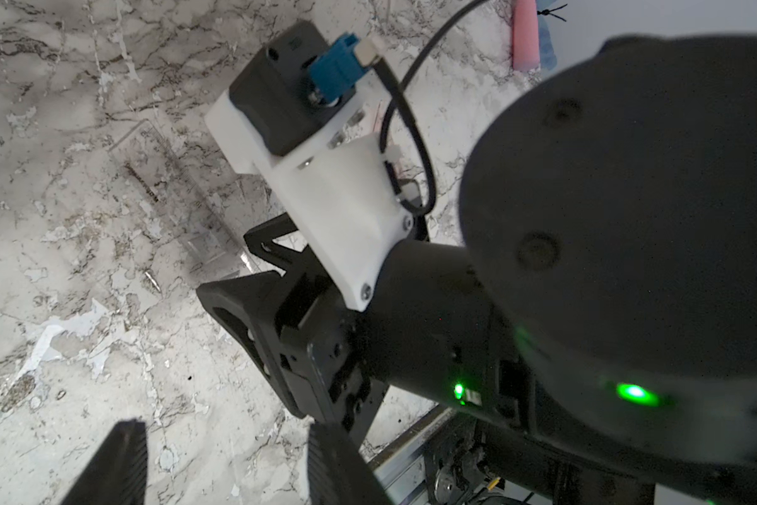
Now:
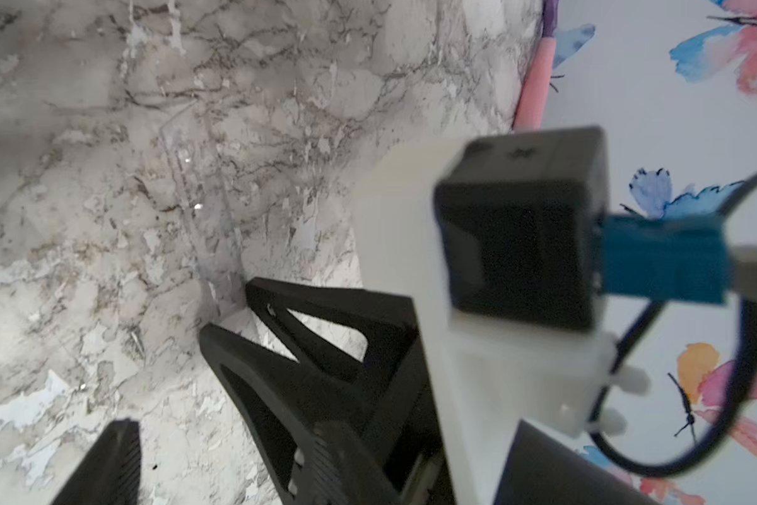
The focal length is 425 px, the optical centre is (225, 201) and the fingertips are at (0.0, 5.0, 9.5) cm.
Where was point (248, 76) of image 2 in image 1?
[194, 84]
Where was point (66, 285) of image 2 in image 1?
[92, 241]
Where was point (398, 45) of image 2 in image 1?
[333, 30]
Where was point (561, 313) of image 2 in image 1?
[311, 125]
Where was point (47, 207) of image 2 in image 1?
[69, 192]
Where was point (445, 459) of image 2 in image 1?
[324, 275]
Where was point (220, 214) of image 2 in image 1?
[196, 184]
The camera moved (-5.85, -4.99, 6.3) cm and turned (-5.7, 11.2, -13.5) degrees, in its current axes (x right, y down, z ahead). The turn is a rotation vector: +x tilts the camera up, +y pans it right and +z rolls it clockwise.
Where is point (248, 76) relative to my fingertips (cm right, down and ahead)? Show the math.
In image 1: (194, 84)
Lens distortion: small
Without the rotation = (194, 84) rotated by (5.7, -11.2, 13.5) degrees = (142, 19)
Disparity in x = 142 - 248 = -106 px
Pixels from centre = 142 - 225 = -83 px
Depth = (focal length * move right - pixels from centre * move ahead) / disparity = (425 * (-5.85) - (-83) * 6.3) / (-106) = (-2486.25 - (-522.9)) / (-106) = -1963.35 / (-106) = 18.5 cm
Right of the camera ≈ 1.0 cm
Down from the camera ≈ -5.1 cm
Offset = (right, down, depth) - fingertips = (1.0, -5.1, 18.5) - (0.0, 5.0, 9.5) = (1.0, -10.1, 9.0) cm
Between the fingers? no
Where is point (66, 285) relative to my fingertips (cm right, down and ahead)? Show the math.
In image 1: (92, 241)
Lens distortion: small
Without the rotation = (92, 241) rotated by (5.7, -11.2, 13.5) degrees = (-7, 155)
Disparity in y = 155 - 285 = -130 px
Pixels from centre = 155 - 201 = -46 px
Depth = (focal length * move down - pixels from centre * move ahead) / disparity = (425 * (-4.99) - (-46) * 6.3) / (-130) = (-2120.75 - (-289.8)) / (-130) = -1830.95 / (-130) = 14.1 cm
Right of the camera ≈ -5.3 cm
Down from the camera ≈ 2.6 cm
Offset = (right, down, depth) - fingertips = (-5.3, 2.6, 14.1) - (0.0, 5.0, 9.5) = (-5.3, -2.4, 4.6) cm
Between the fingers? no
